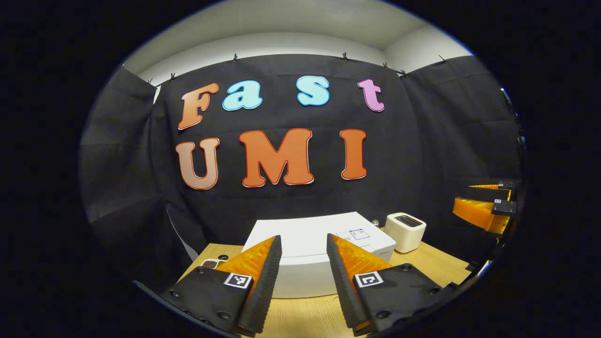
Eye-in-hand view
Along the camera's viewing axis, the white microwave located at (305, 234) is 413mm out.
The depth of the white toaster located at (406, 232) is 454mm.
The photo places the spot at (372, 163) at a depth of 753mm.
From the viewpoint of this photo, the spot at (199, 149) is 689mm away.
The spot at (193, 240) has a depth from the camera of 767mm.
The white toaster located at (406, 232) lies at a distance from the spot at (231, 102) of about 1120mm.
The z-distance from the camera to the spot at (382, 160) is 757mm.
